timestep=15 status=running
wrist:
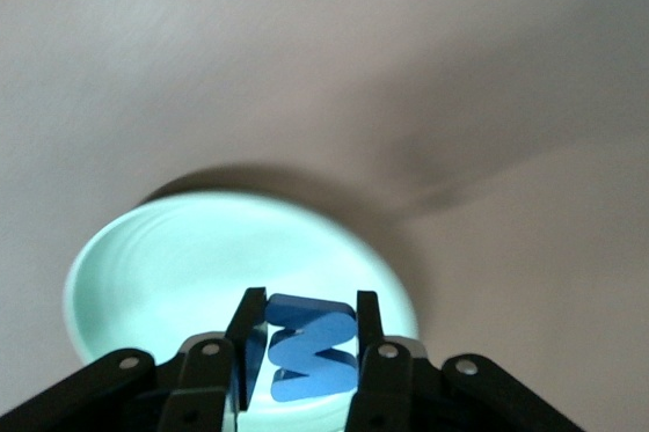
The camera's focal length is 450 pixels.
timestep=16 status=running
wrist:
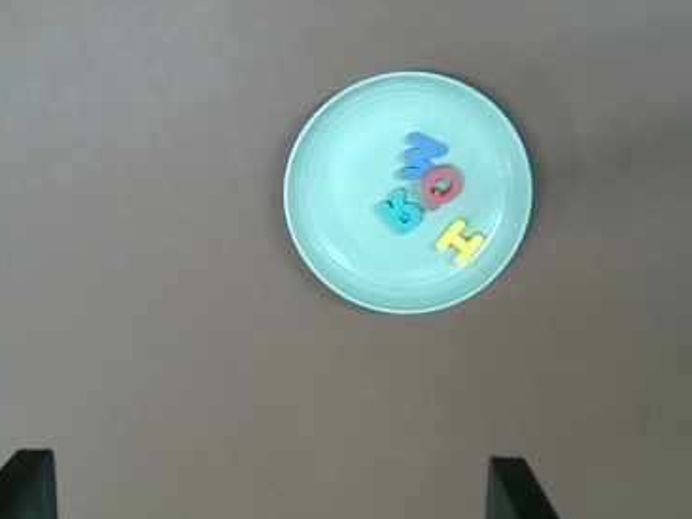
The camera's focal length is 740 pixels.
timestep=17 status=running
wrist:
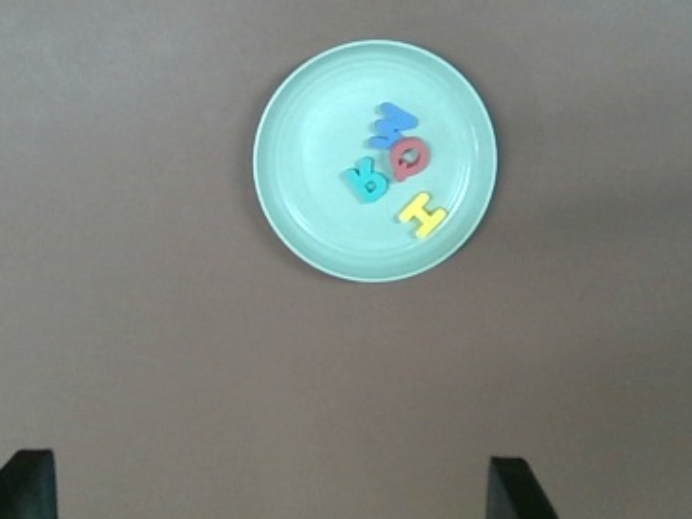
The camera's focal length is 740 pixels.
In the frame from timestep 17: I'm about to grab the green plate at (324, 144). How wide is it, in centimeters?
Just about 20 cm.
